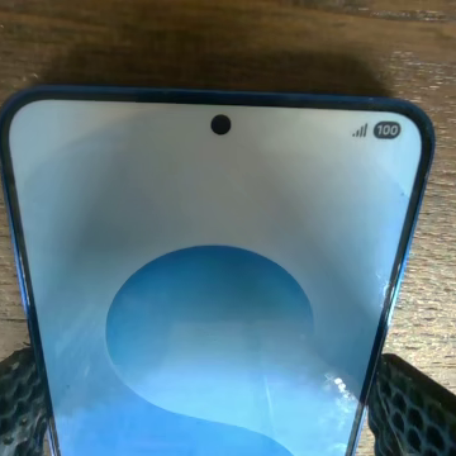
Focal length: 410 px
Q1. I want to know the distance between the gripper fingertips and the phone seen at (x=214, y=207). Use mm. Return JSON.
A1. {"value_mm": 43}

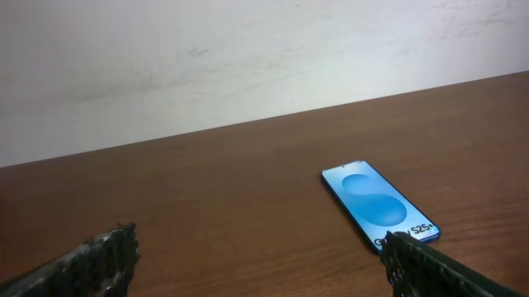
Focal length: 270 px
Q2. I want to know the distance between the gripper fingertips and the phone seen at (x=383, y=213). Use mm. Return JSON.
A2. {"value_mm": 267}

